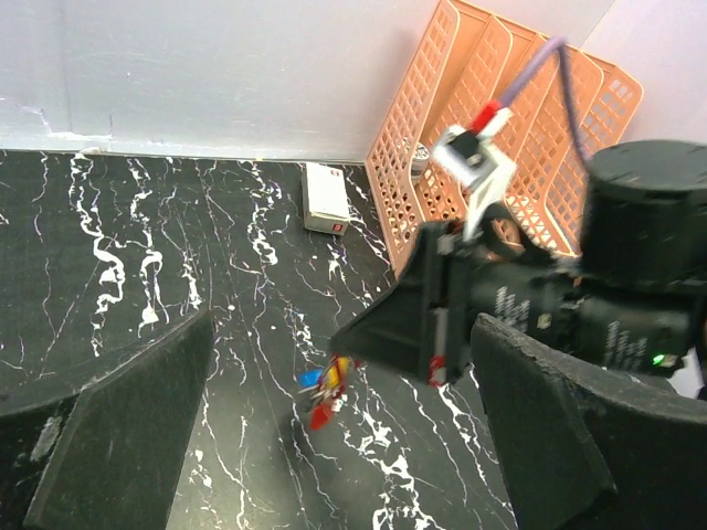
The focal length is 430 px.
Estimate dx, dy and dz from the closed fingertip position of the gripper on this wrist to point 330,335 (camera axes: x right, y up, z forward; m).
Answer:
(-0.014, -0.055, 0.328)

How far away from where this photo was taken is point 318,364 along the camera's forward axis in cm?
44.6

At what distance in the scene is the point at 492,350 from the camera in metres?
0.127

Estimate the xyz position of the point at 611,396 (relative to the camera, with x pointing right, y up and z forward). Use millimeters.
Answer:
(47, -23, 76)

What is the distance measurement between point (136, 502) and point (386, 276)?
488 millimetres

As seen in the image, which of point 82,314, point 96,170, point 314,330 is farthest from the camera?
point 96,170

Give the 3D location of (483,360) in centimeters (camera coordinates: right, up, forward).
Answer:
(4.3, -2.9, 13.5)

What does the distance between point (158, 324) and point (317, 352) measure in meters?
0.160

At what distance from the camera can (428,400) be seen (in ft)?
1.523

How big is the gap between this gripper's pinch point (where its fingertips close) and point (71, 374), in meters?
0.082

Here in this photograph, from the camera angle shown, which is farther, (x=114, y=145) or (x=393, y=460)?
(x=114, y=145)

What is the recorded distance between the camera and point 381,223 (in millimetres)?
644

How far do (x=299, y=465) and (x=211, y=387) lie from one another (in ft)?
0.344

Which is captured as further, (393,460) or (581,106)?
(581,106)

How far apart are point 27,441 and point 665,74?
2.787ft

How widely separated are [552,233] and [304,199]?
381 mm

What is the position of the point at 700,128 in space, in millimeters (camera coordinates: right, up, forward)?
(512, 201, 616)

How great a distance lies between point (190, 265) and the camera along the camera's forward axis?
1.551 feet

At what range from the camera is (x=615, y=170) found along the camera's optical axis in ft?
0.630

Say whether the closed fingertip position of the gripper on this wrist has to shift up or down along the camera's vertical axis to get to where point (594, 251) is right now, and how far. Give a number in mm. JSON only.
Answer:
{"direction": "up", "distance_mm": 27}

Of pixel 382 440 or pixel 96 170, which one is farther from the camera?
pixel 96 170

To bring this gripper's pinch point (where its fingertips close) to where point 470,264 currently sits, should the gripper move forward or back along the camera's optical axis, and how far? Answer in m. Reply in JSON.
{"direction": "forward", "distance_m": 0.092}

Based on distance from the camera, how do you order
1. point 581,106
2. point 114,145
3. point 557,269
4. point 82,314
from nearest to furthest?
point 557,269
point 82,314
point 114,145
point 581,106

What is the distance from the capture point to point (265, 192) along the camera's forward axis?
0.600 meters

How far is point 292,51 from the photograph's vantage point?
573 millimetres

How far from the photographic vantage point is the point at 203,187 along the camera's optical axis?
565mm

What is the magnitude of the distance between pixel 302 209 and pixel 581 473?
0.547 meters
